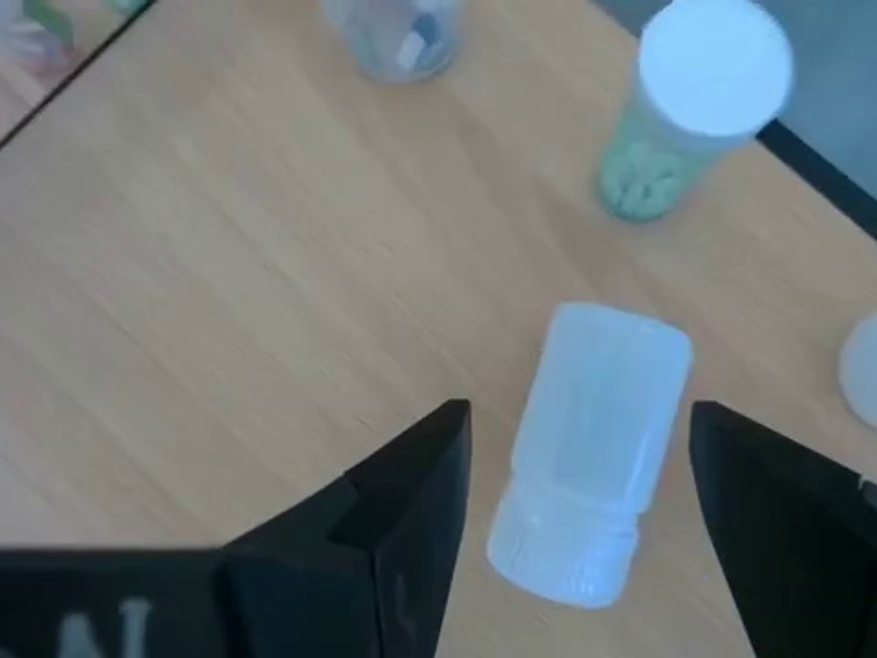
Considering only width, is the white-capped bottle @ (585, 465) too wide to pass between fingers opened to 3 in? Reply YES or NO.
NO.
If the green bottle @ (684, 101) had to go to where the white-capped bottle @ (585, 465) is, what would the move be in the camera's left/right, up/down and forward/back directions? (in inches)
Left: 0.6 in; down: 2.6 in; forward: 1.0 in.
